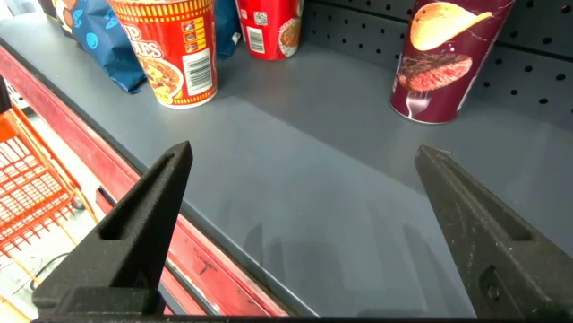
Comparing how far the spot at [349, 28] and the spot at [409, 215] are from the camera, the farther is the spot at [349, 28].
In this image, the depth of the spot at [418, 109] is roughly 27.3 cm.
Comparing the spot at [429, 283] with the spot at [547, 96], the nearer to the camera is the spot at [429, 283].
From the lens, the grey shelf at [312, 153] is about 25.1 cm away.
Measured in 3D, the distance from the spot at [345, 117] to the spot at [547, 96] is 19.1 cm.
The depth of the spot at [467, 247] is 8.9 cm.
From the lens, the spot at [345, 117] is about 28.5 cm away.
